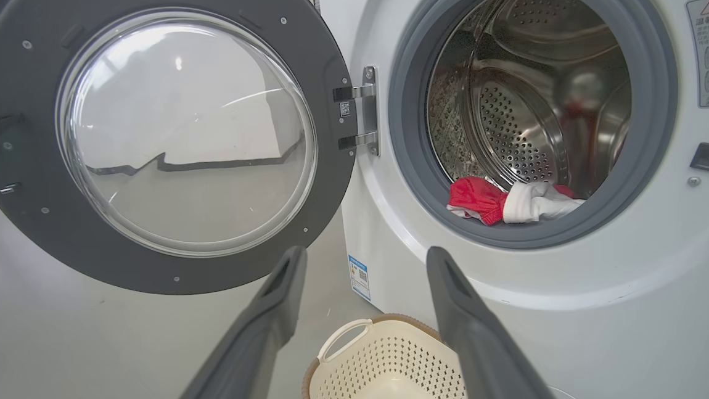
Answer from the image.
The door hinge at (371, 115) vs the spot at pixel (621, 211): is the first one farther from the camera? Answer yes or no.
yes
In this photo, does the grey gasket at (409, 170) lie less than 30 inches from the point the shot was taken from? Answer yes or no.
yes
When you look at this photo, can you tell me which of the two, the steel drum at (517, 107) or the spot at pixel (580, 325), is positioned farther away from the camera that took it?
the steel drum at (517, 107)
